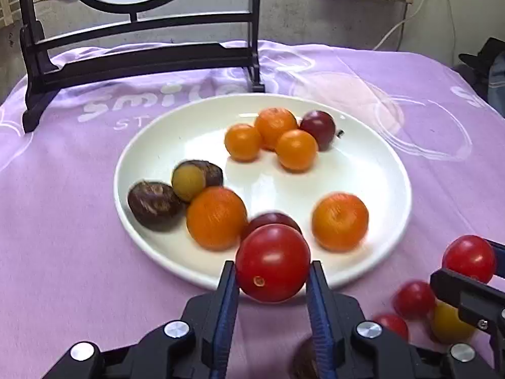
Out of the white plate located at [154, 149] and the red tomato located at [414, 299], the one further from the camera is the white plate.
The width of the mandarin located at [340, 220] is 4 cm.
The actual distance between the red tomato located at [414, 299] and the mandarin located at [340, 220] is close to 8 cm.
The depth of the mandarin located at [340, 220] is 21 cm.
